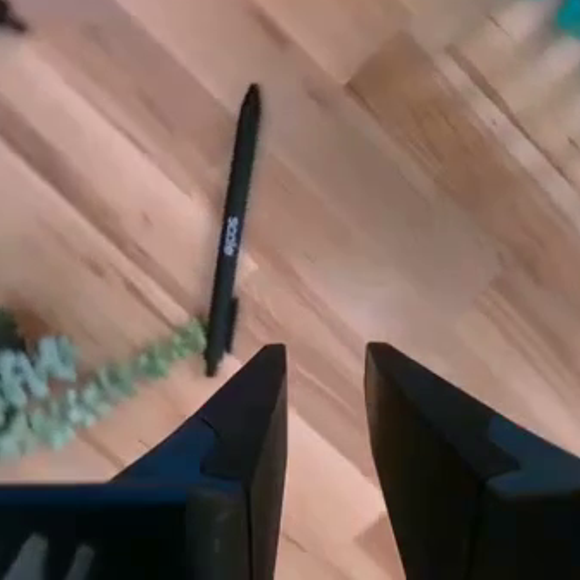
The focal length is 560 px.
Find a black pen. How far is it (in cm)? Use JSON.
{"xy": [224, 303], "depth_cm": 27.7}
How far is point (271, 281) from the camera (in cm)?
28.0
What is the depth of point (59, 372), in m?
0.25
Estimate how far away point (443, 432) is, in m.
0.07
